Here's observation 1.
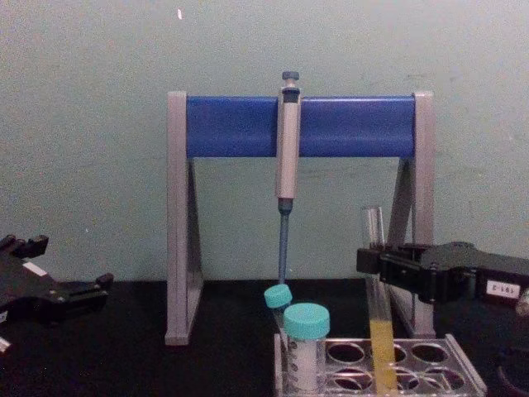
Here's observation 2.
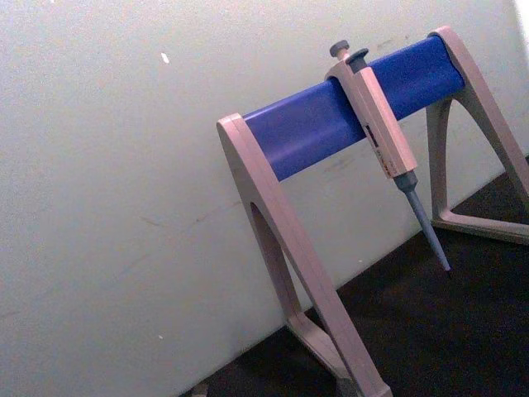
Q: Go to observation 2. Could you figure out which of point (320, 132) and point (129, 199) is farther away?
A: point (129, 199)
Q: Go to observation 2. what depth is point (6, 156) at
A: 13.3 inches
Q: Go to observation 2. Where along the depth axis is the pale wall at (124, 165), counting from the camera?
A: 15.4 inches
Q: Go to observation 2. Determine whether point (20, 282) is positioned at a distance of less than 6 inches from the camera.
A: nope
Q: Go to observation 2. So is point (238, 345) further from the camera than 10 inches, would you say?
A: yep
